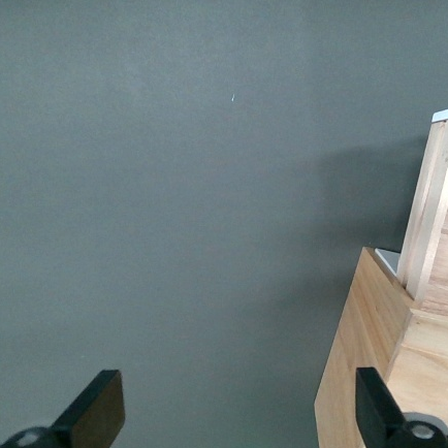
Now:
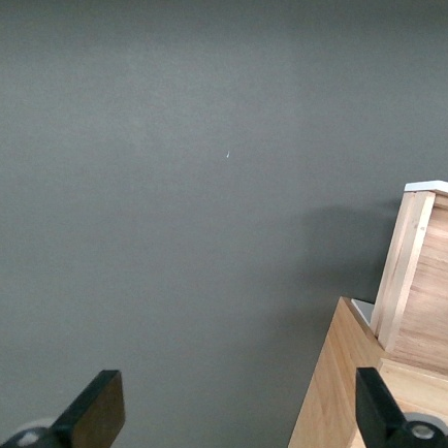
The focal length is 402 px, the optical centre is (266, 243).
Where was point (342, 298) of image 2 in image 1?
[365, 248]
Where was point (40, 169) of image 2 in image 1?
[35, 128]
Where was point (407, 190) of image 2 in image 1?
[435, 120]
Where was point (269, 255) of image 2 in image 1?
[285, 206]
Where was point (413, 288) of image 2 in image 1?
[444, 231]
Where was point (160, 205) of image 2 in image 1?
[164, 159]
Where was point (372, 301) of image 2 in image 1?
[398, 250]
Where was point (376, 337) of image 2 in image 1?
[404, 286]
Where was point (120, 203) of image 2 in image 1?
[122, 160]
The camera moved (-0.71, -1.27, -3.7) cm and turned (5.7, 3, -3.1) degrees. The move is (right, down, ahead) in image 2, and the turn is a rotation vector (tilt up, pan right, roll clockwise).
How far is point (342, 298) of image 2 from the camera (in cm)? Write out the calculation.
Same point in image 1: (365, 248)
Lens distortion: small
Without the rotation = (365, 248) rotated by (-5.7, -3, 3.1) degrees = (342, 293)
Parallax in y = 293 - 298 = -5 px, too small to triangulate
Estimated depth ≈ 56.8 cm
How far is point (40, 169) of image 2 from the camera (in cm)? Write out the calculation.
Same point in image 1: (35, 128)
Lens distortion: small
Without the rotation = (35, 128) rotated by (-5.7, -3, 3.1) degrees = (18, 154)
Parallax in x = 18 - 40 = -22 px
Pixels from centre = 18 - 266 = -248 px
Depth = (focal length · move right - pixels from centre · move ahead) / parallax = (402 · (-0.71) - (-248) · (-3.7)) / (-22) = (-285.42 - 917.6) / (-22) = -1203.02 / (-22) = 54.7 cm
